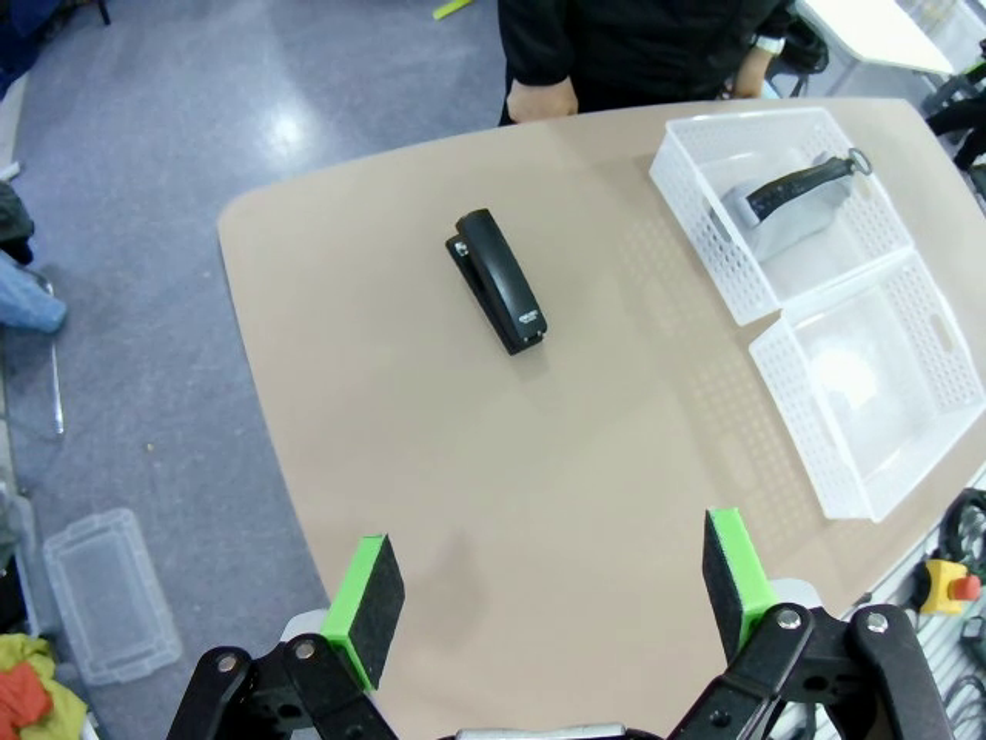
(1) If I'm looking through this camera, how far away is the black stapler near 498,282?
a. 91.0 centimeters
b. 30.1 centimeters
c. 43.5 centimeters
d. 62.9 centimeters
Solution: c
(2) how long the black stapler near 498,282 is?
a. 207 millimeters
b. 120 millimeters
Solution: b
